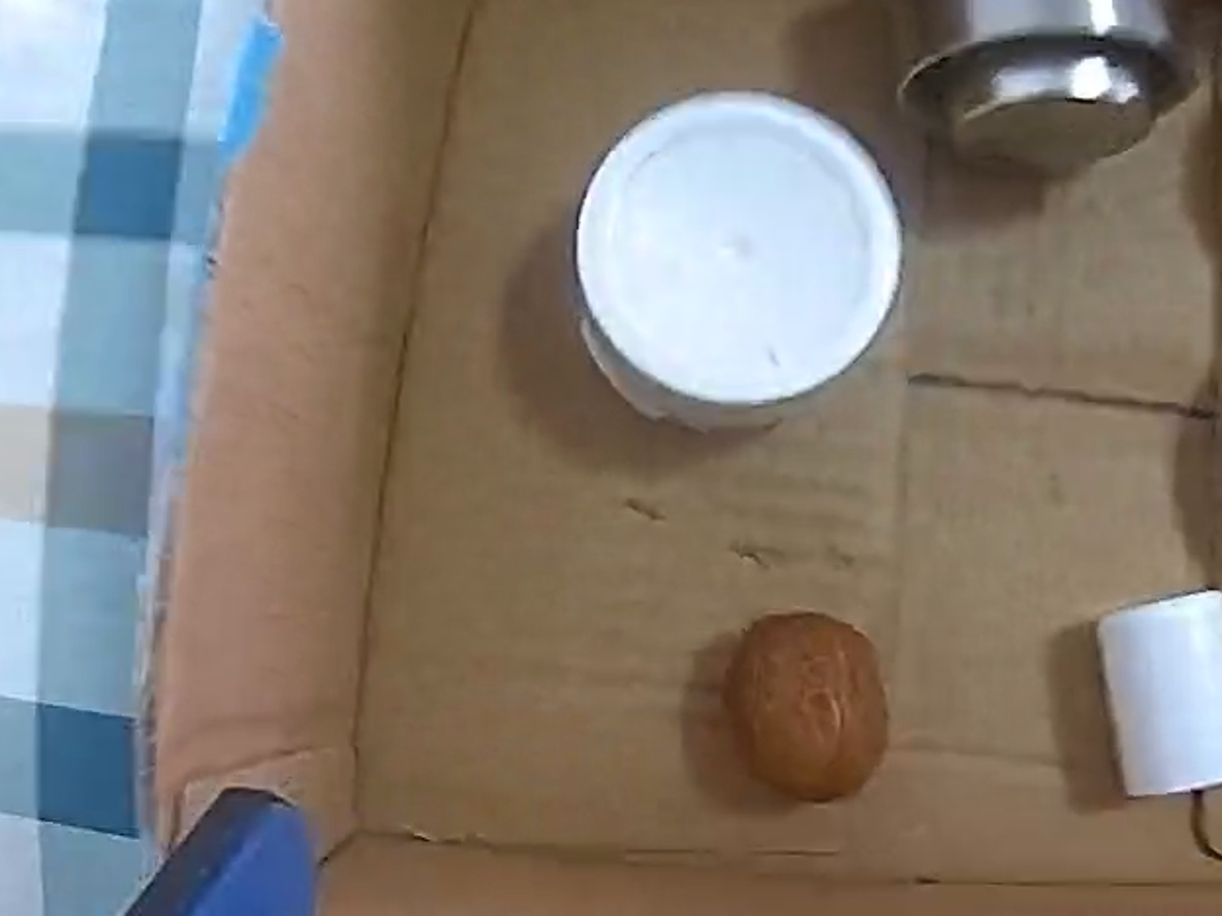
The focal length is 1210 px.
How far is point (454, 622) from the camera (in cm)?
26.7
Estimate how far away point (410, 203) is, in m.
0.26
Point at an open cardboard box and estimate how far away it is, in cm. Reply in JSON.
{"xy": [314, 216], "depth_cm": 20.2}
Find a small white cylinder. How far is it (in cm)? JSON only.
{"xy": [1175, 695], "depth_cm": 25.9}
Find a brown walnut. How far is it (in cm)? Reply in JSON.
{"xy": [811, 703], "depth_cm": 24.5}
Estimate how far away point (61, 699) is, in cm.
25.6
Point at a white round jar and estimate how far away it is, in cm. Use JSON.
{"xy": [736, 254], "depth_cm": 24.6}
